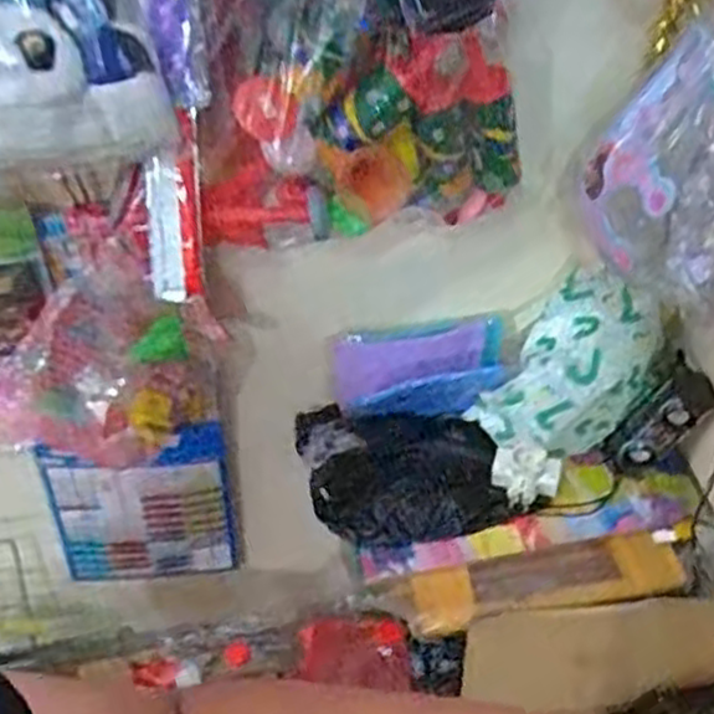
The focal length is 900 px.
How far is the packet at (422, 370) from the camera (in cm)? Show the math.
Opposite edges: (332, 384), (512, 361)
Real size ~ 25.5 cm
Size in the image = sqrt((512 - 332)**2 + (384 - 361)**2) = 181 px
Depth = focal length * real size / size in the image = 900 * 25.5 / 181 = 126.8 cm
